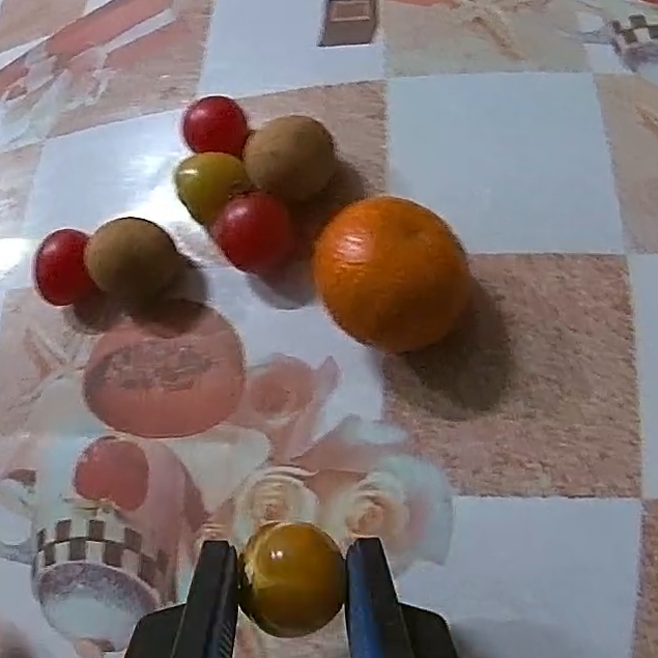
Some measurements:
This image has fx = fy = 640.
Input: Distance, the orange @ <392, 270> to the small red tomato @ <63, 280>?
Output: 10.4 cm.
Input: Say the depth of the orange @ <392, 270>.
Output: 13.6 cm.
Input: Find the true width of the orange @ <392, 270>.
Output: 3.8 cm.
